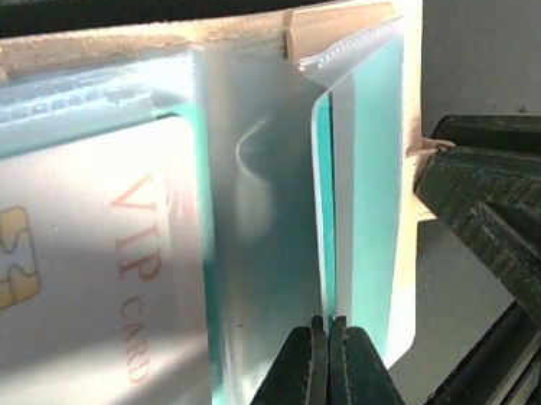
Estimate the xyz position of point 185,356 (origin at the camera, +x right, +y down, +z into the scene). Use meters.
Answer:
(-0.014, 0.025, 0.097)

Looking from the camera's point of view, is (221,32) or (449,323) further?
(449,323)

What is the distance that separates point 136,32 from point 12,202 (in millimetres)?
30

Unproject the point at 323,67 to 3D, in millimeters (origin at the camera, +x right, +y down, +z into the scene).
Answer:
(10, -25, 103)

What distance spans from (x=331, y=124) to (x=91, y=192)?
0.156 feet

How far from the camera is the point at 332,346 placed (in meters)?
0.084

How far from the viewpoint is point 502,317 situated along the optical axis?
0.262 meters

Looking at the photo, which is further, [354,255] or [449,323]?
[449,323]

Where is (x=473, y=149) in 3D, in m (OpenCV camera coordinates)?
(0.052, -0.014, 0.141)

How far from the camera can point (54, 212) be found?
0.073 m

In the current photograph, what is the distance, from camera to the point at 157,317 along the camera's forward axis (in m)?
0.091

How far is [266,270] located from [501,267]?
0.232 ft

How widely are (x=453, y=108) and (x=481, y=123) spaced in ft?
0.068

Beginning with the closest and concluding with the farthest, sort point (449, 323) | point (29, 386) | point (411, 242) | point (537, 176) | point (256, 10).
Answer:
point (29, 386), point (256, 10), point (537, 176), point (411, 242), point (449, 323)

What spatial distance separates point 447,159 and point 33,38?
96 mm

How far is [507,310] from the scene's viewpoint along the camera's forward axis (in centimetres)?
26.5

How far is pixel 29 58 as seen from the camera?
0.072 metres

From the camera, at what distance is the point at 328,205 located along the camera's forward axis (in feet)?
0.360

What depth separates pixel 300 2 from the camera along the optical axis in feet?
0.350

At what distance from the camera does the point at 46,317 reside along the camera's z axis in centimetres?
7.6

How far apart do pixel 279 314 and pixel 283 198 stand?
0.074 ft

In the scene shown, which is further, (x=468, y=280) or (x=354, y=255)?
(x=468, y=280)

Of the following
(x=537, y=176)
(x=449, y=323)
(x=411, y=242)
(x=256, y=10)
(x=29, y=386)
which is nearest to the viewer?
(x=29, y=386)
